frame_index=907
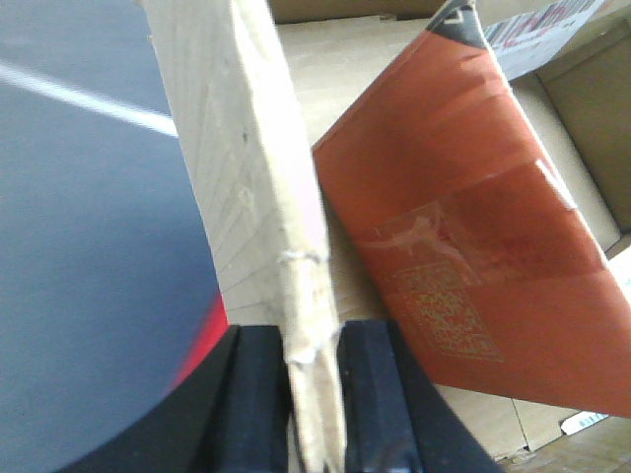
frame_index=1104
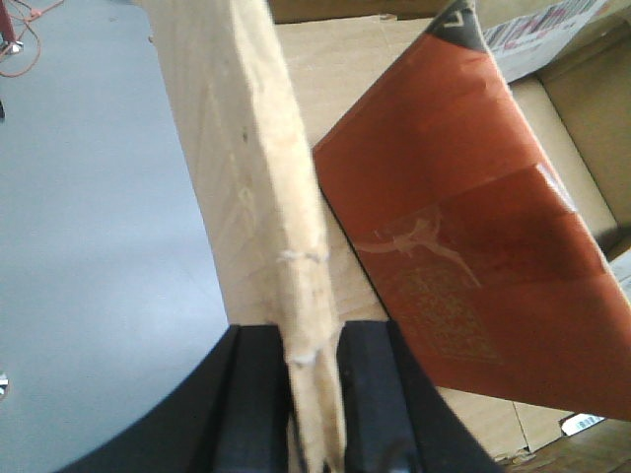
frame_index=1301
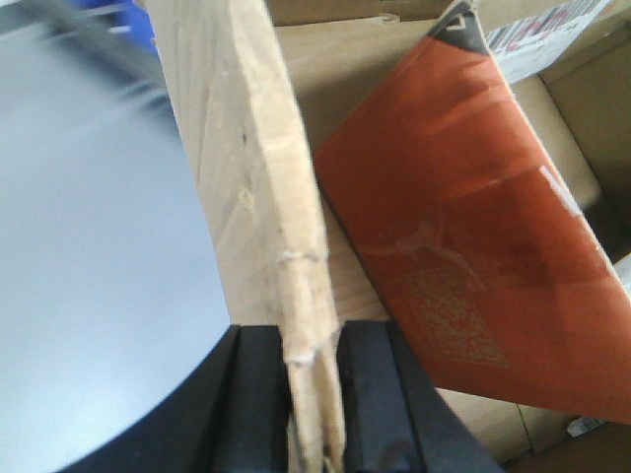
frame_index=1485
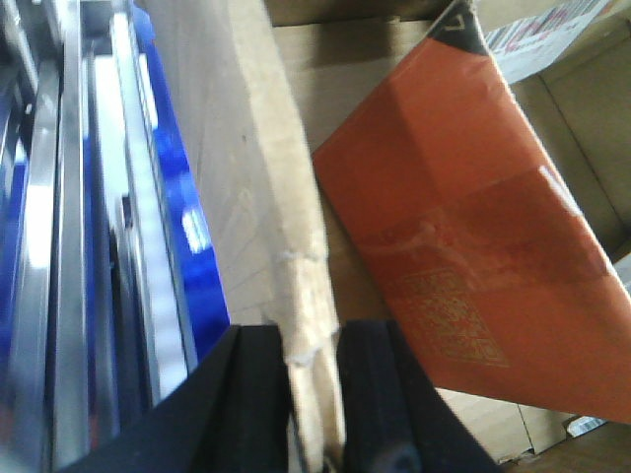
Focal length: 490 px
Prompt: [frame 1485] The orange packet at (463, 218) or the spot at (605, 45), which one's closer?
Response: orange packet at (463, 218)

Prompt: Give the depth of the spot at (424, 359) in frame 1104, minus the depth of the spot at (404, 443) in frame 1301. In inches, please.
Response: 8.1

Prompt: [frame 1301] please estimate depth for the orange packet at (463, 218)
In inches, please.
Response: 7.8

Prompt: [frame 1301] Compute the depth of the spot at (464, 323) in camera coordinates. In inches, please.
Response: 9.2

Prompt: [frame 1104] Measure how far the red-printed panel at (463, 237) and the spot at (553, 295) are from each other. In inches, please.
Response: 1.8

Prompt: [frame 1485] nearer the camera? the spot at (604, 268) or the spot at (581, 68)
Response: spot at (604, 268)

